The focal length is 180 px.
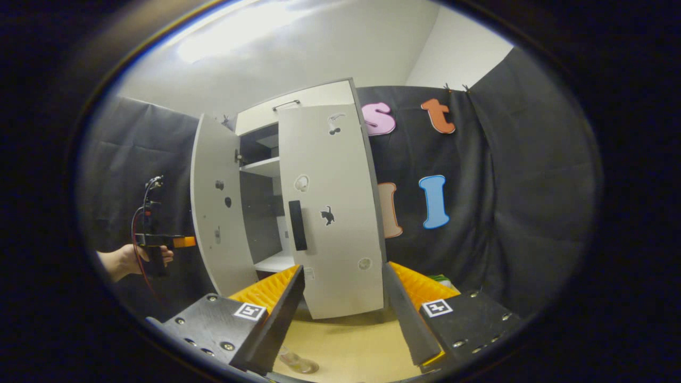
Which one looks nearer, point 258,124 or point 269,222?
point 258,124

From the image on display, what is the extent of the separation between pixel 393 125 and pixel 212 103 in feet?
8.117

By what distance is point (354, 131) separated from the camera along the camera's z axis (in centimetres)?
46.1

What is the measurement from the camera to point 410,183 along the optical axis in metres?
0.824

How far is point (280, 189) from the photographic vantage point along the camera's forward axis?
82.8 cm

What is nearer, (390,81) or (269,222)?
(269,222)

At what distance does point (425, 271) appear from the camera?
817mm

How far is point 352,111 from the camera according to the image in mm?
469

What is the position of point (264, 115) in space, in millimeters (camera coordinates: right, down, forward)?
(-310, -366, 566)

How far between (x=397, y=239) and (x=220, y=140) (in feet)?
3.117

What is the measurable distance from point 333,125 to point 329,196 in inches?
9.41

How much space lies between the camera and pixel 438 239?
31.60 inches

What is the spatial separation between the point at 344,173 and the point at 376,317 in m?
0.680

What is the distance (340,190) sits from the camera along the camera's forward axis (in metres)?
0.449

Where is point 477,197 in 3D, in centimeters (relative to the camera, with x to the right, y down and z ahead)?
(78.5, 1.2, 75.2)

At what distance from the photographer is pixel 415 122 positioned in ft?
2.684

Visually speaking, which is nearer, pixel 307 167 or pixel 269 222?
pixel 307 167
